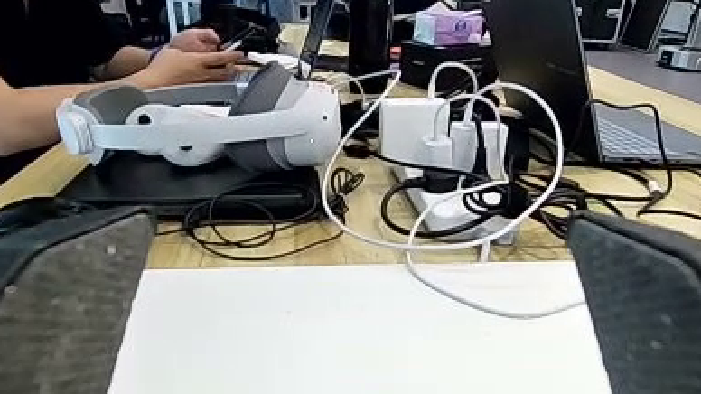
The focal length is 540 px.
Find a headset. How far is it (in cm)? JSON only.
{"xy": [275, 121], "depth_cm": 52.9}
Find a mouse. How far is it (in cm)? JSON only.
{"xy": [9, 214], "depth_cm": 46.1}
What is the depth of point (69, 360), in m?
0.072
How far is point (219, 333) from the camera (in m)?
0.361
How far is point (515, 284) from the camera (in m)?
0.435
